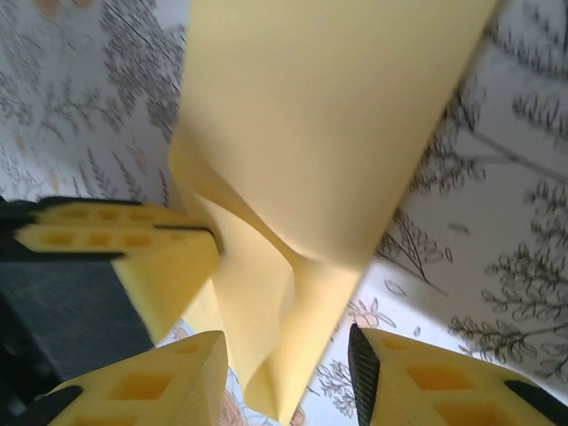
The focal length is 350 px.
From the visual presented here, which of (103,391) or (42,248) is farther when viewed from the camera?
(42,248)

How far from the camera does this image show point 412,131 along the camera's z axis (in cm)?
9.0

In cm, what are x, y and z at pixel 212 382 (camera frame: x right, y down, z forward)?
(-1.6, 3.8, 7.7)

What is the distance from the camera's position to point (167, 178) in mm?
162

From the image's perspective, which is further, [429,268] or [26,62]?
[26,62]

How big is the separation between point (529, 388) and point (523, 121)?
2.11 inches

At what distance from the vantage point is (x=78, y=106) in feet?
0.650

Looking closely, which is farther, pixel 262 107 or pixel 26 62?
pixel 26 62

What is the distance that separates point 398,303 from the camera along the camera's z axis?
4.15 inches

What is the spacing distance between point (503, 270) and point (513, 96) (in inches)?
1.62

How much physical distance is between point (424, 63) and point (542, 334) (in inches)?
2.83

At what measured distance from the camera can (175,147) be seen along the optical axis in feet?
0.495

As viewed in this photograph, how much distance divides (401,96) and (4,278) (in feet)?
0.388

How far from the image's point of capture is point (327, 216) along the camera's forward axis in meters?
0.112

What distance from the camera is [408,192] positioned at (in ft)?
0.309

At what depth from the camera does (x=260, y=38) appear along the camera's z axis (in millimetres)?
110

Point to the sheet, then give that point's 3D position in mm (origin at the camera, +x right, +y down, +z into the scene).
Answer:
(328, 115), at (13, -29, 103)

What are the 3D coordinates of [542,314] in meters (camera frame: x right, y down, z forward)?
(0.061, 0.024, 0.082)
